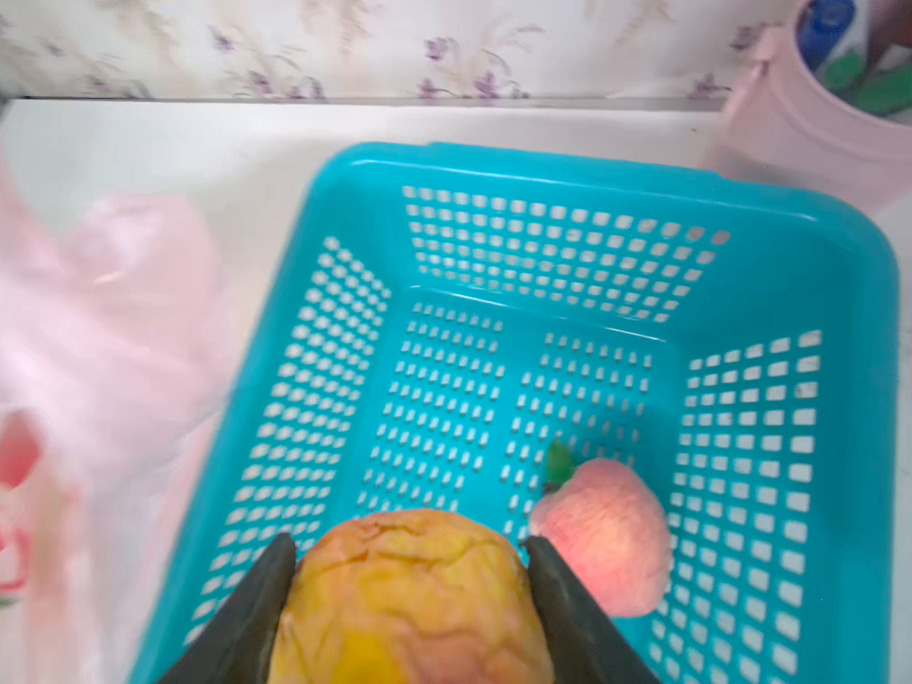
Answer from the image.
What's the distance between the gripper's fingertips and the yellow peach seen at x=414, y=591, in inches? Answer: 1.0 inches
